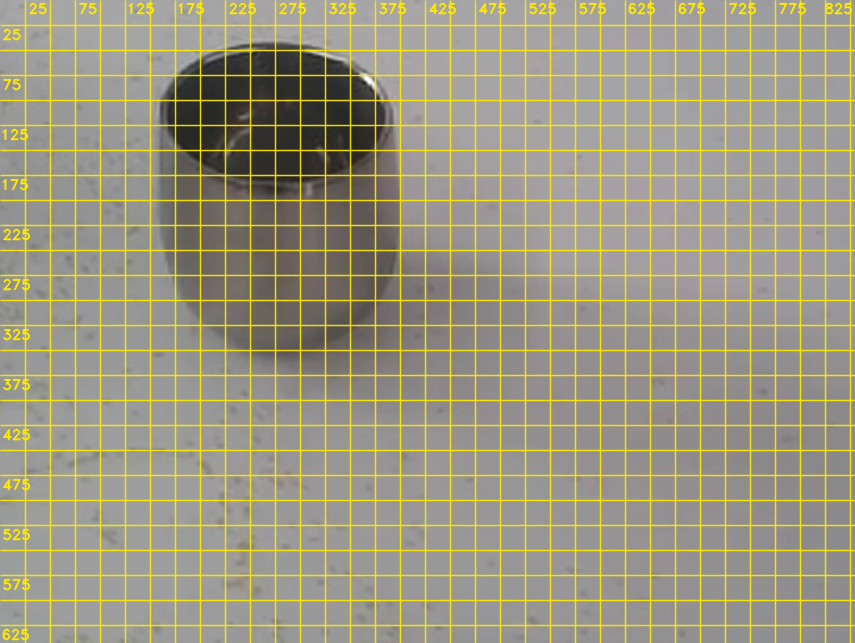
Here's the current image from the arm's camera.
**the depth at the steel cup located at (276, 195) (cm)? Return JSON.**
{"value_cm": 35.6}

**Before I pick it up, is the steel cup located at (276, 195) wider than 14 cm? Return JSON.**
{"value": false}

